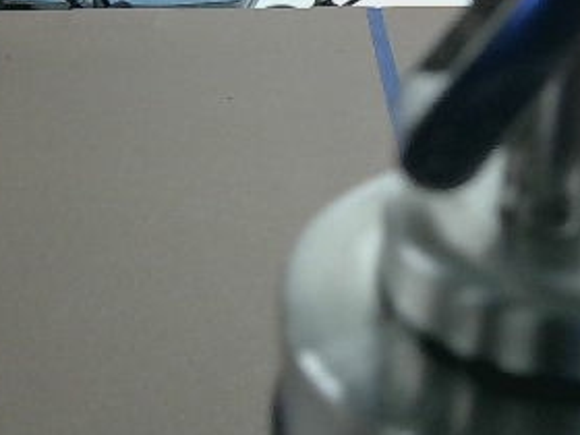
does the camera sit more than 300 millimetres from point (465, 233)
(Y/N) N
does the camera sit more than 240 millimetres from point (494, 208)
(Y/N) N
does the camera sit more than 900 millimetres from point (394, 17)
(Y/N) N
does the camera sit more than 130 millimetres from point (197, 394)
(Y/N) Y
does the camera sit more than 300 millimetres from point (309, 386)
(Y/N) N
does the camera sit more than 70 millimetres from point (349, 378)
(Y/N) Y
